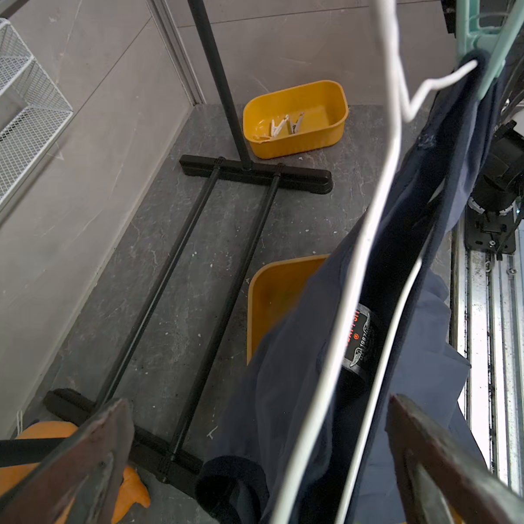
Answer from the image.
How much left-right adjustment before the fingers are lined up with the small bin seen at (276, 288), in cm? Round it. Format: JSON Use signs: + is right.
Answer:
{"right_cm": 4}
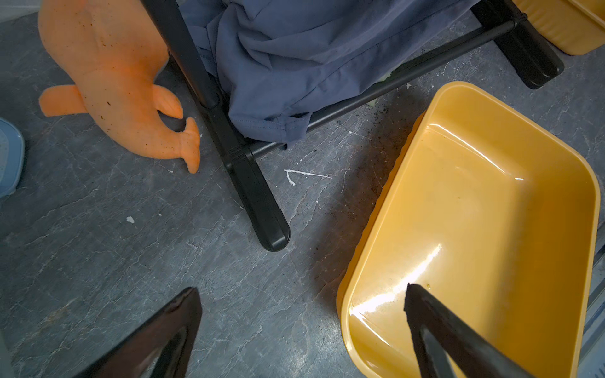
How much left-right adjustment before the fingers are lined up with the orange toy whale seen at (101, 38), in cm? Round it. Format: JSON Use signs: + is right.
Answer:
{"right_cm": -21}
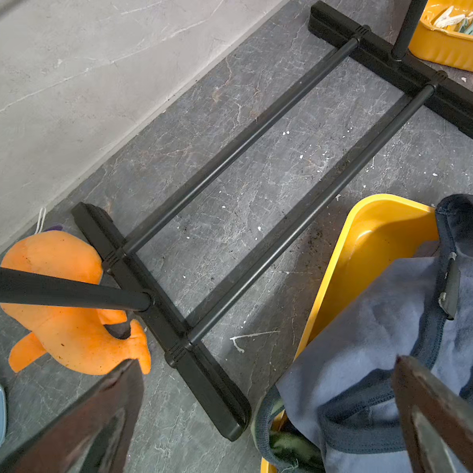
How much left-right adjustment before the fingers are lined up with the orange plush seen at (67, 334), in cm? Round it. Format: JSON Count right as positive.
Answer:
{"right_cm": -25}
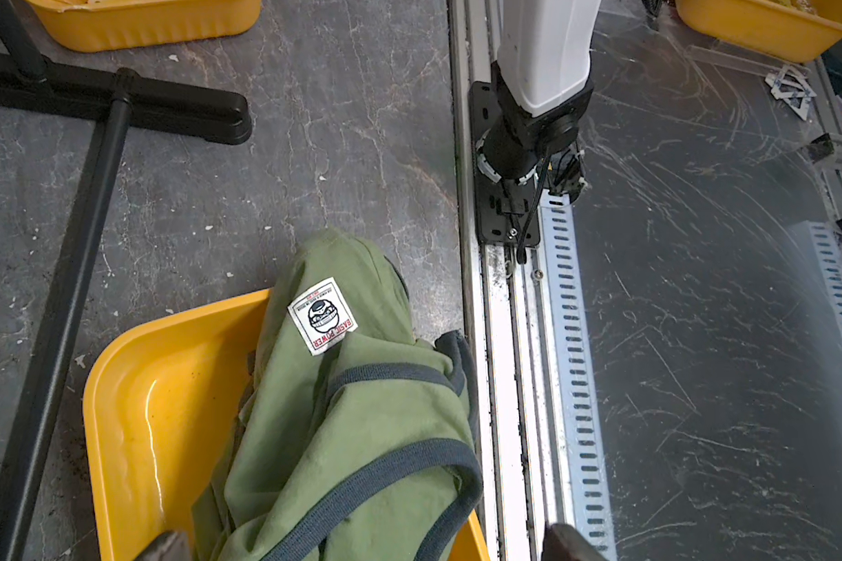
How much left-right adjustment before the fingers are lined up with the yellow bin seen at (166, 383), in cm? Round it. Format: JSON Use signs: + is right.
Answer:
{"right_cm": -17}
